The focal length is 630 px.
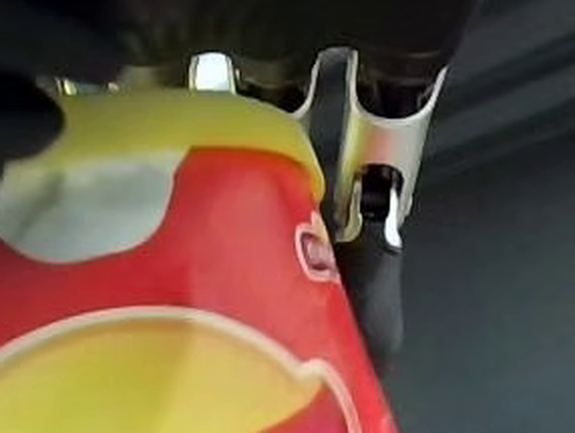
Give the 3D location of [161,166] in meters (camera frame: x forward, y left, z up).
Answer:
(0.079, 0.016, 0.006)

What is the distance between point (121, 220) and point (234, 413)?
0.026 metres

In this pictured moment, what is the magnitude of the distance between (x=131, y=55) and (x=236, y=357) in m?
0.036

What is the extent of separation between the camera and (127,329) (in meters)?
0.071

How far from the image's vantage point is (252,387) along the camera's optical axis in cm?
7.2

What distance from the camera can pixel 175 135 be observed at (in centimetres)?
8.2

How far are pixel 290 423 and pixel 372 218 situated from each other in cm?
7.2

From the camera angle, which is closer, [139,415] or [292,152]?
[139,415]

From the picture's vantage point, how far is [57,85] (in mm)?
70

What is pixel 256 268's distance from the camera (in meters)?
0.079

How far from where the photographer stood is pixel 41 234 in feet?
0.240

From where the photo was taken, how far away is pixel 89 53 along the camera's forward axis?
61 mm

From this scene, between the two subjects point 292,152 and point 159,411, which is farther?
point 292,152

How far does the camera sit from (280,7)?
0.078 meters

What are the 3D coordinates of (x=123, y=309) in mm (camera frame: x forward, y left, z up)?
(72, 19, -11)

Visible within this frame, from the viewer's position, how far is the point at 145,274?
2.89 inches

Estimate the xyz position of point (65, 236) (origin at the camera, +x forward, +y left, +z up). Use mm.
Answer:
(73, 26, -2)

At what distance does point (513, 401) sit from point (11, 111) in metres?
0.473
